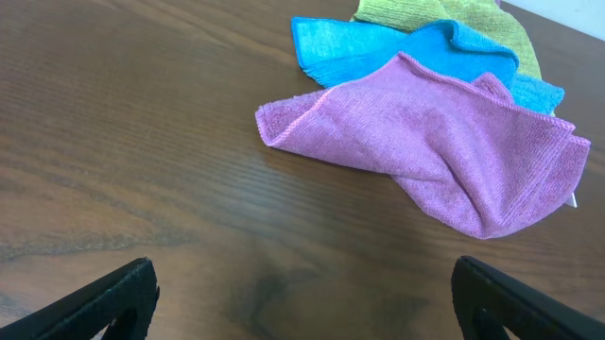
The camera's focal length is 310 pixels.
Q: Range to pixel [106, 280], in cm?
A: Approx. 7.6 cm
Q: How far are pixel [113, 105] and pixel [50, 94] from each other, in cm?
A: Approx. 4.0 cm
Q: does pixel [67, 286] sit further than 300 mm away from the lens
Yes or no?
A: No
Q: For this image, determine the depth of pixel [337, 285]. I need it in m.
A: Approx. 0.195 m
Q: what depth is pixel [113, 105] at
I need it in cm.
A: Approx. 22.0 cm
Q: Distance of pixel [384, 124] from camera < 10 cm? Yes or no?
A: No
